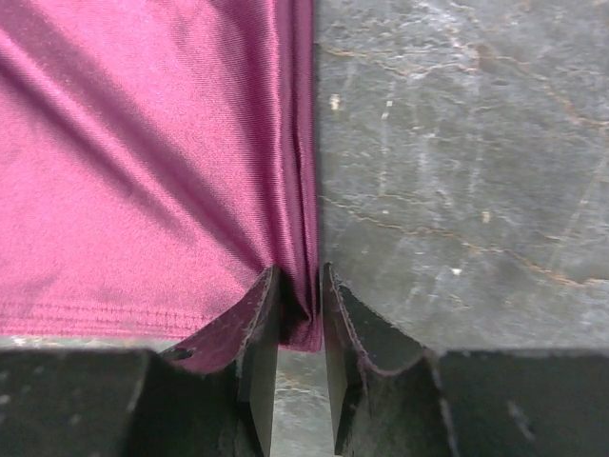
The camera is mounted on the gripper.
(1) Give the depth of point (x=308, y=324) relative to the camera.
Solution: 15.6 centimeters.
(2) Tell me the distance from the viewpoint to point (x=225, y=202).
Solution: 14.9 centimeters.
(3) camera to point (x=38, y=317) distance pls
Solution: 15.2 centimeters.
